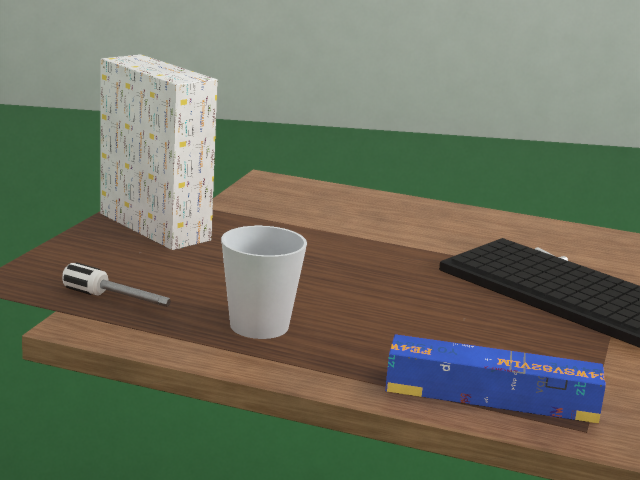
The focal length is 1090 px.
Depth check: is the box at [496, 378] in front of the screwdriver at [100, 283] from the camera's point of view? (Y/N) Y
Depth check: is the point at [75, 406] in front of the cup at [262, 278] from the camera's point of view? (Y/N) N
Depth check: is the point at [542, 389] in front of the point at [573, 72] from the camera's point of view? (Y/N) Y
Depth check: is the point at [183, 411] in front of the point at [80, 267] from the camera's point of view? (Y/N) N
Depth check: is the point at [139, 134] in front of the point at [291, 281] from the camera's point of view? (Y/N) N
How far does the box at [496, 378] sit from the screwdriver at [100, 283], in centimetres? Straight line: 43.6 centimetres.
